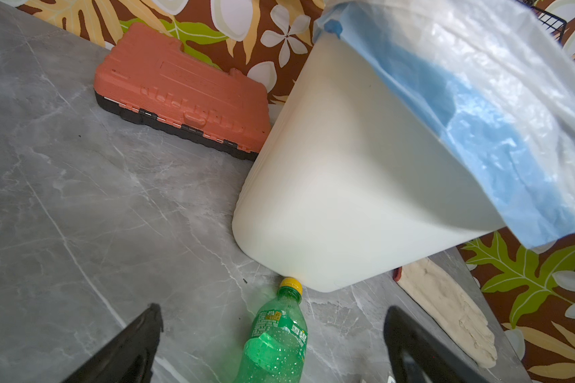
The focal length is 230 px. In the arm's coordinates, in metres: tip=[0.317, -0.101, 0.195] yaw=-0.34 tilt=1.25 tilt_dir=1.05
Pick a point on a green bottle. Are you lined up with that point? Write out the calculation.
Green bottle: pixel (271, 365)
Spot straight below the gripper: (174, 376)
Error right in the picture: about 0.073 m
Error up in the picture: about 0.004 m
Picture right, in the arm's axes = (cos(yaw), sin(yaw)) = (cos(-0.34), sin(-0.34)) = (0.943, -0.333)
Picture up, in the arm's axes = (-sin(yaw), cos(yaw)) = (0.333, 0.943)
Move = error right * picture right + error up * picture up = 0.073 * (0.943, -0.333) + 0.004 * (0.333, 0.943) = (0.070, -0.021) m
Goal = tip + move = (0.317, -0.101) + (0.070, -0.021) = (0.387, -0.122) m
Length of the move = sqrt(0.070^2 + (-0.021)^2) = 0.073 m
Lined up (within 0.02 m)? 0.073 >= 0.02, so no
